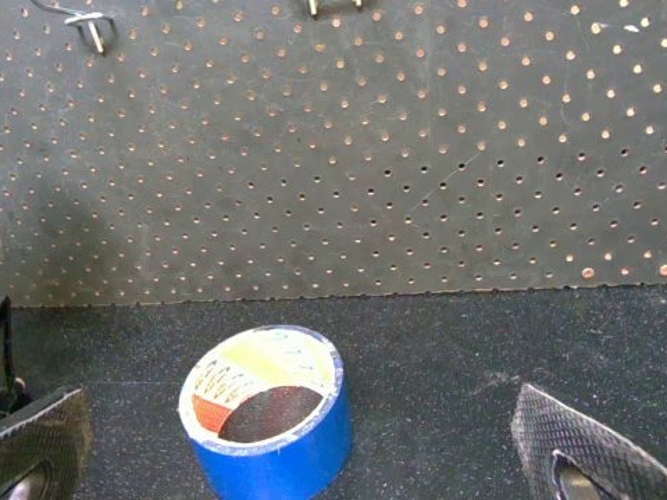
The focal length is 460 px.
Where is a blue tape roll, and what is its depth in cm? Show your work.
Position in the image: (286, 465)
Edges: (185, 427), (347, 403)
Size in the image = √((347 − 185)² + (427 − 403)²) = 164 px
True size ≈ 8.2 cm
Depth = focal length × true size / size in the image = 460 × 8.2 / 164 = 23.0 cm
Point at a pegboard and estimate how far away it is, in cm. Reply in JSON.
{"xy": [450, 145], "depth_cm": 30.9}
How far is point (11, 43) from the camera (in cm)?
32.9
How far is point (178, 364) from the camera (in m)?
0.341
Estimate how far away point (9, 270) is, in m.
0.428
